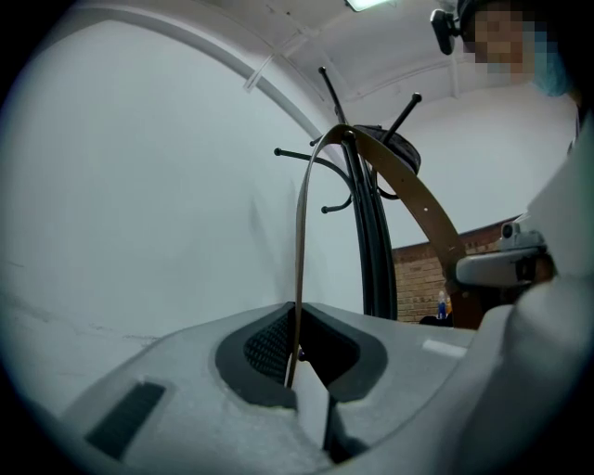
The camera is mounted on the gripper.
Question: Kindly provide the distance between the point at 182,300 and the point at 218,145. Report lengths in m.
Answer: That's roughly 0.414m.

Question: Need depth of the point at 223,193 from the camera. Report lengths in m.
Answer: Estimated at 0.331m.

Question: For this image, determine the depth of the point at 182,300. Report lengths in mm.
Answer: 215mm, roughly.

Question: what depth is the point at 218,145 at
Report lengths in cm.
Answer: Looks like 33.8cm.

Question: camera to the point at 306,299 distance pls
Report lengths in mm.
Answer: Looks like 476mm.

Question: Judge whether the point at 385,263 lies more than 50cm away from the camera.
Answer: No.

